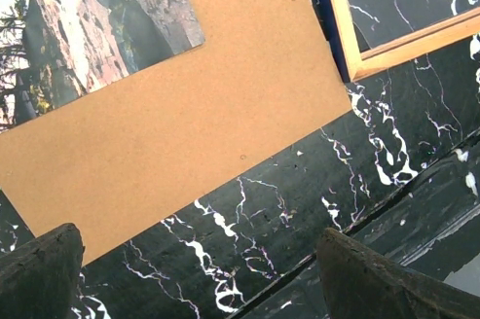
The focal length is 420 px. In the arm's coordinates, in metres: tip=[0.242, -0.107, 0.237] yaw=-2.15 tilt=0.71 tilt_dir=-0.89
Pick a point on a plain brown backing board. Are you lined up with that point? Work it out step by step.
Plain brown backing board: at (116, 159)
Spot straight below the gripper: (136, 152)
Error right in the image ≈ -0.017 m
Error up in the image ≈ -0.007 m
Image right, in the arm's axes = (cos(yaw), sin(yaw)) = (cos(-2.15), sin(-2.15)) = (-0.547, -0.837)
Image up, in the arm's axes = (-sin(yaw), cos(yaw)) = (0.837, -0.547)
Move = error right × image right + error up × image up = -0.017 × (-0.547, -0.837) + (-0.007) × (0.837, -0.547) = (0.003, 0.018) m
Goal = tip + move = (0.242, -0.107) + (0.003, 0.018) = (0.245, -0.089) m
Length of the move = √(0.003² + 0.018²) = 0.018 m
Lined up (within 0.02 m)? 0.018 < 0.02, so yes
